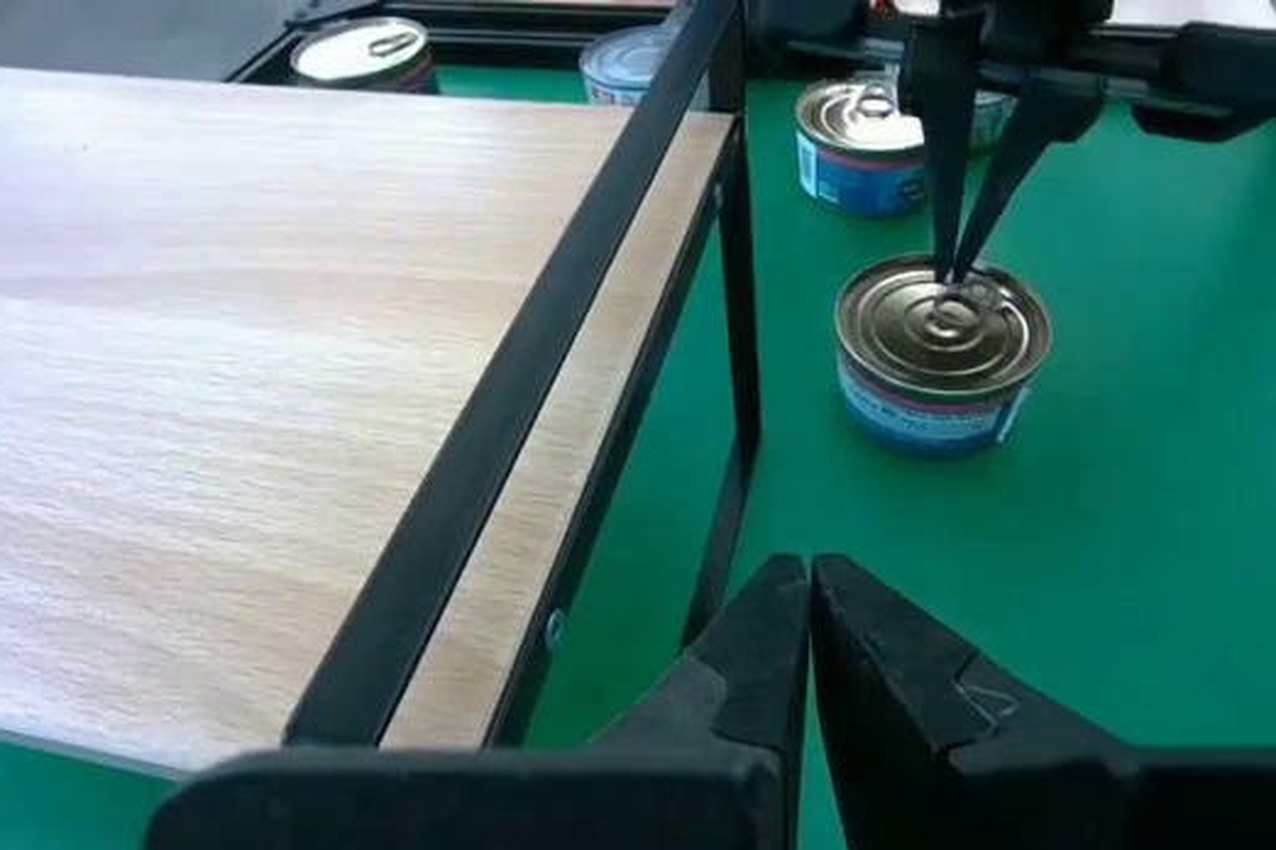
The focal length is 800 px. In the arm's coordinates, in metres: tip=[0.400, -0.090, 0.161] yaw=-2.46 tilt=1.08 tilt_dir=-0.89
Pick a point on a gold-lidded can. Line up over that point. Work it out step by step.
Gold-lidded can: pixel (939, 360)
Where the gripper would land: (802, 640)
Error right in the image ≈ 0.070 m
Error up in the image ≈ 0.176 m
Image right, in the arm's axes = (cos(yaw), sin(yaw)) = (cos(-2.46), sin(-2.46)) = (-0.777, -0.630)
Image up, in the arm's axes = (-sin(yaw), cos(yaw)) = (0.630, -0.777)
Move = error right × image right + error up × image up = 0.070 × (-0.777, -0.630) + 0.176 × (0.630, -0.777) = (0.056, -0.181) m
New position = tip + move = (0.400, -0.090) + (0.056, -0.181) = (0.456, -0.271) m
Distance to move = √(0.056² + (-0.181)²) = 0.189 m
Lined up to begin with (within 0.02 m)? 0.189 ≥ 0.02, so no
